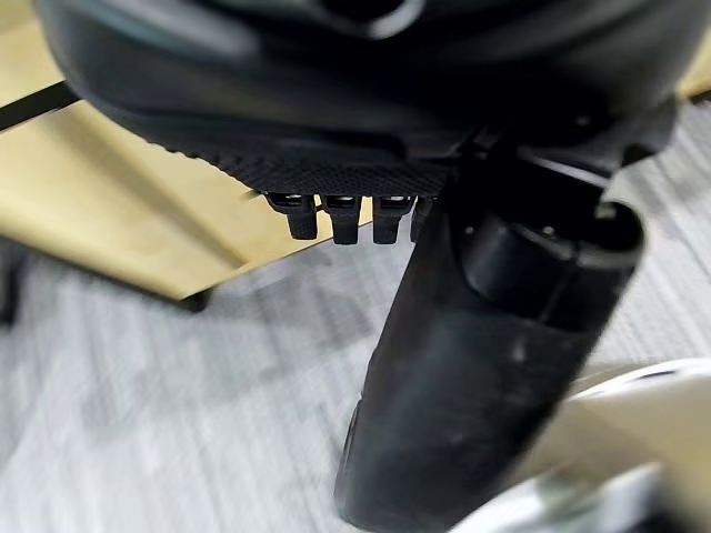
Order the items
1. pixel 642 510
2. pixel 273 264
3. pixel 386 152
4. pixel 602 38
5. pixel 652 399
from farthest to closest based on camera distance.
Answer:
pixel 273 264 > pixel 652 399 > pixel 642 510 > pixel 386 152 > pixel 602 38

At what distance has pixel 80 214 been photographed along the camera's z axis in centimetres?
31.0

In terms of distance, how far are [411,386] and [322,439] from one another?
0.561 meters

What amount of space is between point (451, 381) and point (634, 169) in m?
0.837

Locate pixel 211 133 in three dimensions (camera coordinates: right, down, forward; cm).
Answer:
(-2.9, -2.7, 6.1)

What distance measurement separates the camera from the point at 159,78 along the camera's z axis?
5.0 centimetres

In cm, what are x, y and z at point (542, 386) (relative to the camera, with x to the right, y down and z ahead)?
(2.9, 1.8, 5.7)

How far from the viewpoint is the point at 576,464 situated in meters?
0.128

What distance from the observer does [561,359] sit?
54 millimetres

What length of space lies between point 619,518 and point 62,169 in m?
0.395

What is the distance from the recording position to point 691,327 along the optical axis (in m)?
0.589

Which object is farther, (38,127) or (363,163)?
(38,127)

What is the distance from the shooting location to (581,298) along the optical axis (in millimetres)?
48

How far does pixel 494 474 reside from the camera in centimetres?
7.2

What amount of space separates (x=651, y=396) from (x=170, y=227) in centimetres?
43.7

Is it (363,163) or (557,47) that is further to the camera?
(363,163)

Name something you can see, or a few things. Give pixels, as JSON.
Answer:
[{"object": "pale wooden panel", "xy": [132, 234]}]

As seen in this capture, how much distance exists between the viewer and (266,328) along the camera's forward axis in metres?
0.623
